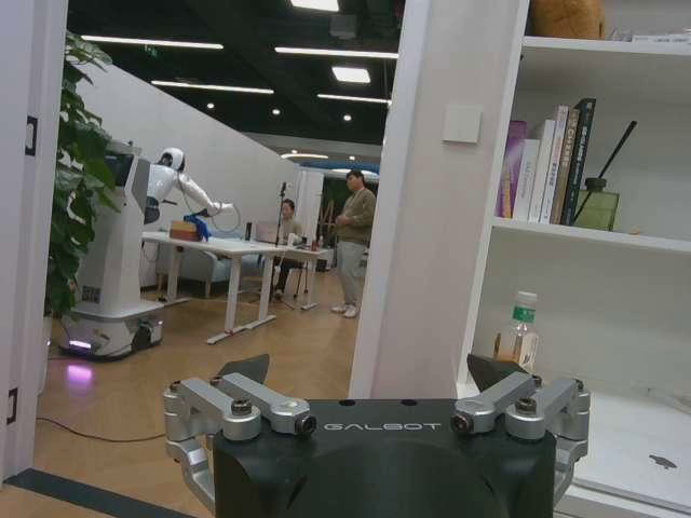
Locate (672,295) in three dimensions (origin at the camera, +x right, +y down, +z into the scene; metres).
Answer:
(0.765, 0.074, 0.985)

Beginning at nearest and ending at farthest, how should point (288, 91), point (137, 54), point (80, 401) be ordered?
point (80, 401), point (288, 91), point (137, 54)

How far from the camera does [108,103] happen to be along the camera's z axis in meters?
3.83

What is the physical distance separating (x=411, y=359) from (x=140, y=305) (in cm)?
228.3

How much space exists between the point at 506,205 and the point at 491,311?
1.016ft

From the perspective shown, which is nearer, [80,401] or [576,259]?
[576,259]

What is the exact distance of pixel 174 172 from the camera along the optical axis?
9.881 feet

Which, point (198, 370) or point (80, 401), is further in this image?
point (198, 370)

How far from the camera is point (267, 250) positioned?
12.404 ft

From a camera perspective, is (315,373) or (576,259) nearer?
(576,259)

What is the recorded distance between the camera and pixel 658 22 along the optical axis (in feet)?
3.12

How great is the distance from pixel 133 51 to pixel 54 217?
260.80 inches

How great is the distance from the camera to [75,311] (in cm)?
256.3

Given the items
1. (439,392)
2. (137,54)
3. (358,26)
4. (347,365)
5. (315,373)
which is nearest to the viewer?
(439,392)

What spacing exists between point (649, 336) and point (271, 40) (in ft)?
21.38

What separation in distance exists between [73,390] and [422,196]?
6.914ft

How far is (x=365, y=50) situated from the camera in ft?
19.46

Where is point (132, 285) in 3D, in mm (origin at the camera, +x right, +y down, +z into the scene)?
(-1372, 138, 2705)

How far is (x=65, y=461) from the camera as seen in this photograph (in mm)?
1615

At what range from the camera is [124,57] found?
23.408 feet

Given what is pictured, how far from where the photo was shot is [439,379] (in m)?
1.12

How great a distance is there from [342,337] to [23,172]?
9.530 feet

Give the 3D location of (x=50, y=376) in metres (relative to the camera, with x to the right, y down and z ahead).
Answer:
(-1.615, 0.613, 2.293)
